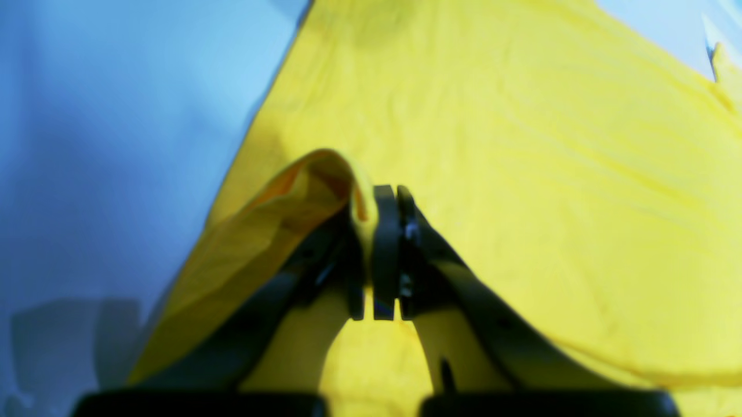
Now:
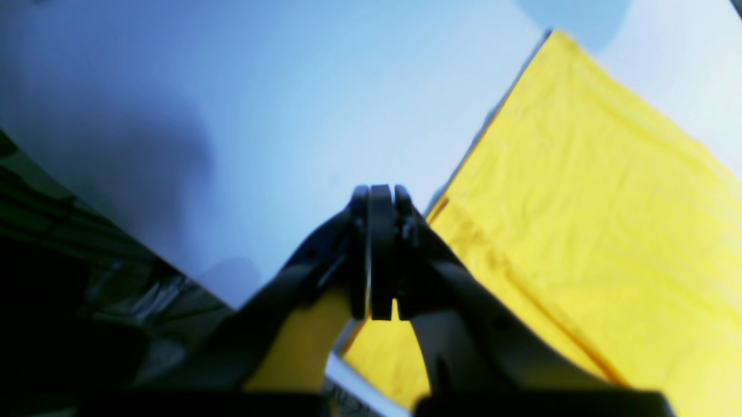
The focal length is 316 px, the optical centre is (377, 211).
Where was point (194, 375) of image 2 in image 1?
on the gripper
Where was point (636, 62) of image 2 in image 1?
[461, 53]
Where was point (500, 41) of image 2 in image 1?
[202, 57]
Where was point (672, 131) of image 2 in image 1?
[527, 164]
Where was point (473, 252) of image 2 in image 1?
out of view
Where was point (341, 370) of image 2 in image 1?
out of view
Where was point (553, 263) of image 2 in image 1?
out of view
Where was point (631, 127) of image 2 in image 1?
[464, 176]
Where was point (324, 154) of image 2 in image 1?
out of view
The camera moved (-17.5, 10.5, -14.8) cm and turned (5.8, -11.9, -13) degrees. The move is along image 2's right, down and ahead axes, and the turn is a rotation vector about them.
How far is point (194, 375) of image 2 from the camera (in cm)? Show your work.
Same point in image 1: it moves with the camera, so can't triangulate
Depth ~ 5.1 cm
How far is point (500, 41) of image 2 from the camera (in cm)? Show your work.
Same point in image 1: (202, 57)
Lens distortion: small
With the camera's turn undone = (202, 57) rotated by (-5.8, 11.9, 13) degrees = (315, 80)
Shift in x = 315 - 500 = -185 px
Pixels from centre = 315 - 377 = -62 px
Depth = (focal length * move right - pixels from centre * move ahead) / shift = (316 * (-17.5) - (-62) * (-14.8)) / (-185) = (-5530 - 917.6) / (-185) = -6447.6 / (-185) = 34.9 cm
